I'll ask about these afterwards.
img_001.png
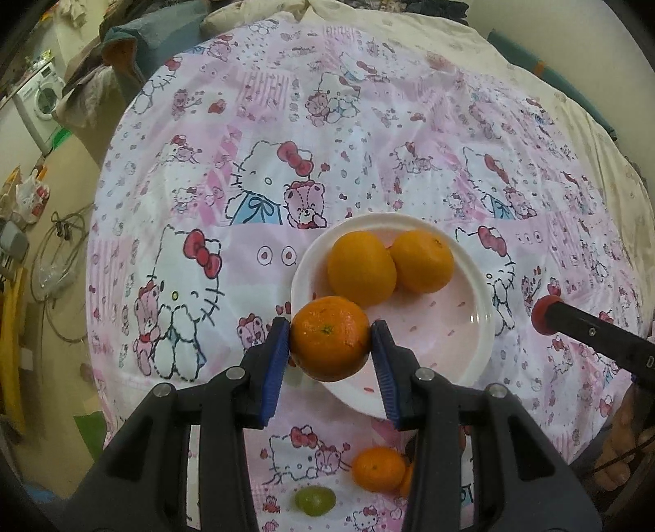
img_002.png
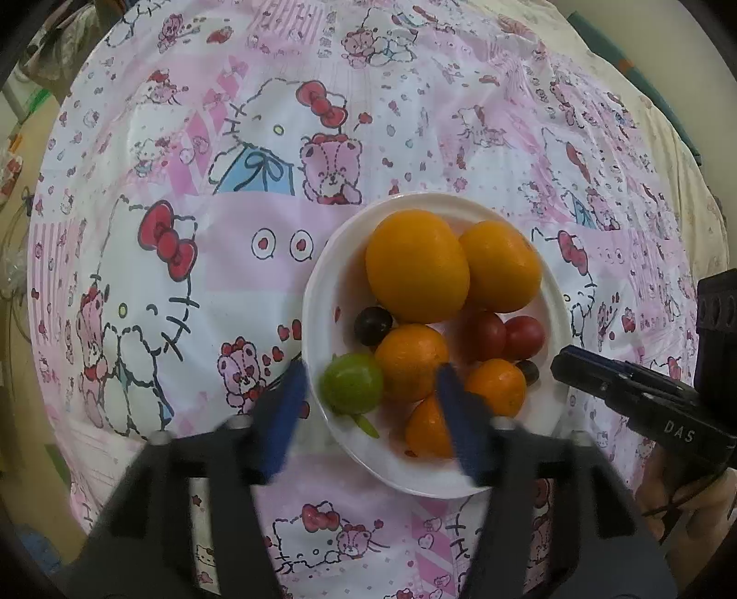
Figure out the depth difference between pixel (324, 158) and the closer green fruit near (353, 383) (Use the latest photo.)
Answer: 2.2 inches
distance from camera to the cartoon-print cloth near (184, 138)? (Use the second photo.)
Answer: 5.5 inches
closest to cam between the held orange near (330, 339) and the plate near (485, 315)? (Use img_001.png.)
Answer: The held orange
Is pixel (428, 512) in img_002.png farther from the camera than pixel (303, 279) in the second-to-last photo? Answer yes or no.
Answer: No
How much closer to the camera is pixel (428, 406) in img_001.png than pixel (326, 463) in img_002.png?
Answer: 3.1 inches
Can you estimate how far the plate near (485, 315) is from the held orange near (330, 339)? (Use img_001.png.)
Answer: 7.5 inches
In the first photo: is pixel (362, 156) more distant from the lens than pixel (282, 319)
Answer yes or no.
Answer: Yes
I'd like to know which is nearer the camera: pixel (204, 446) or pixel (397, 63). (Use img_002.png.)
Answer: Pixel (204, 446)
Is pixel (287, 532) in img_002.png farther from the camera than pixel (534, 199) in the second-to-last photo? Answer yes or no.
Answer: No
